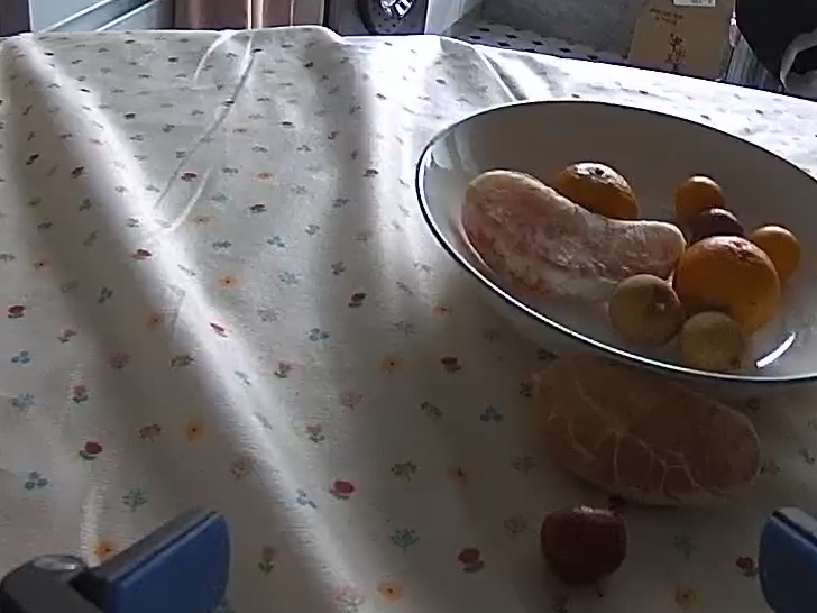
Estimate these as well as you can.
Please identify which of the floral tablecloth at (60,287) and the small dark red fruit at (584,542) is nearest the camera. the small dark red fruit
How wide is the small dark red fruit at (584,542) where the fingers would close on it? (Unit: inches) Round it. approximately 1in
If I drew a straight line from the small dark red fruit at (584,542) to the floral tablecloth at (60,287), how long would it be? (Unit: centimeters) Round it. approximately 22cm
